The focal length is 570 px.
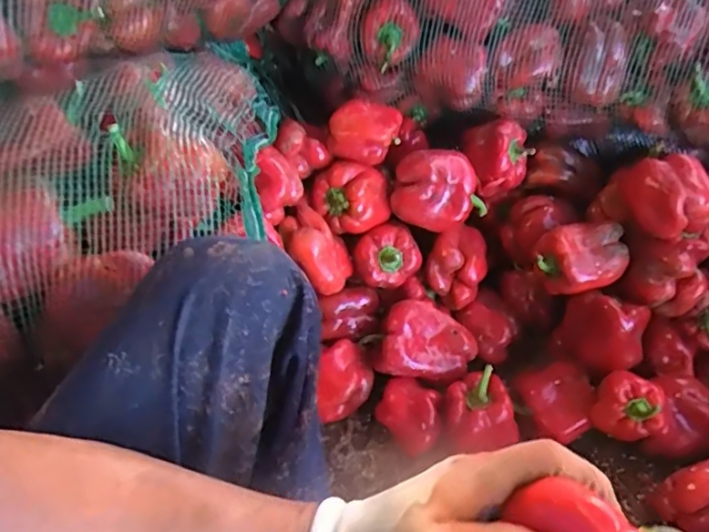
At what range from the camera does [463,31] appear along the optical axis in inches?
30.31

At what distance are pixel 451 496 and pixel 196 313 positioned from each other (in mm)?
192

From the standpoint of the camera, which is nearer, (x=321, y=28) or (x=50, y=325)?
(x=50, y=325)

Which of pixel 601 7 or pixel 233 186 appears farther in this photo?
pixel 601 7

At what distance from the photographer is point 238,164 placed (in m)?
0.621

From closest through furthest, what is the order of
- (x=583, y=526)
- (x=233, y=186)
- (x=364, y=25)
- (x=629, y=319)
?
(x=583, y=526)
(x=233, y=186)
(x=629, y=319)
(x=364, y=25)

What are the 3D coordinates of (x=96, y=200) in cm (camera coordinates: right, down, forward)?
(-23.3, -5.9, 53.5)

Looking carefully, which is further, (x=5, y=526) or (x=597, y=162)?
(x=597, y=162)

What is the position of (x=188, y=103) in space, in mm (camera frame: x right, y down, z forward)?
(-177, -174, 622)

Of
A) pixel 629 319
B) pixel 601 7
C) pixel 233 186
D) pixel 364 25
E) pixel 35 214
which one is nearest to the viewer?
pixel 35 214

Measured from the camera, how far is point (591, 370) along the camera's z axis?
0.675 m

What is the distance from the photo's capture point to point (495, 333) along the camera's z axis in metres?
0.747

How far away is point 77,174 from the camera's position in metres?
0.538

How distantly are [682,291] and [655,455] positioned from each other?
207 mm

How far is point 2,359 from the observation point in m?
0.516

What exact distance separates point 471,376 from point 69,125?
0.510 m

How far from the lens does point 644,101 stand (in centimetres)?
74.6

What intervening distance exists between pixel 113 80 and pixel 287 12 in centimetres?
41.1

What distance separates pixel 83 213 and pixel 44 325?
4.04 inches

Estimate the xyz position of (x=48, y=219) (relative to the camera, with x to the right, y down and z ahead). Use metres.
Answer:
(-0.256, -0.040, 0.499)

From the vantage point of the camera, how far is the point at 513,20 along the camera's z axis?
2.480ft

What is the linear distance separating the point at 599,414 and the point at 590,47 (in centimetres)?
47.0

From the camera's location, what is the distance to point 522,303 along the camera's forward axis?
78.1cm
